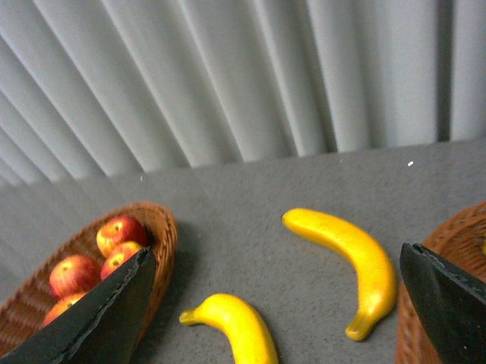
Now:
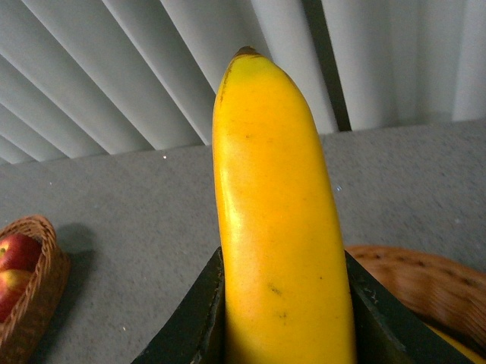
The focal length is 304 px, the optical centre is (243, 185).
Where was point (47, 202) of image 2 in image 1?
hidden
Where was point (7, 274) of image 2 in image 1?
[131, 243]
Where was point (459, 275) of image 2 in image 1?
out of view
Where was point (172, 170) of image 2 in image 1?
[271, 174]
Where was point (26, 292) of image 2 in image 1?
[158, 258]
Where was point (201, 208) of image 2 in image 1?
[317, 200]
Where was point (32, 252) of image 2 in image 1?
[141, 234]
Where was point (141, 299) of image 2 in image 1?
[273, 274]
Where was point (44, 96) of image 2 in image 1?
[149, 106]
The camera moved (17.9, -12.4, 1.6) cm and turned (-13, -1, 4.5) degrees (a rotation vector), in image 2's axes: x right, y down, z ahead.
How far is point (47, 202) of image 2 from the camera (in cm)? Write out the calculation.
Match in image 1: hidden, so can't triangulate
Depth by eye ~ 66.5 cm
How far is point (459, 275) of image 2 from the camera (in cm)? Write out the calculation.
Match in image 1: out of view, so can't triangulate
Depth by eye ~ 19.3 cm
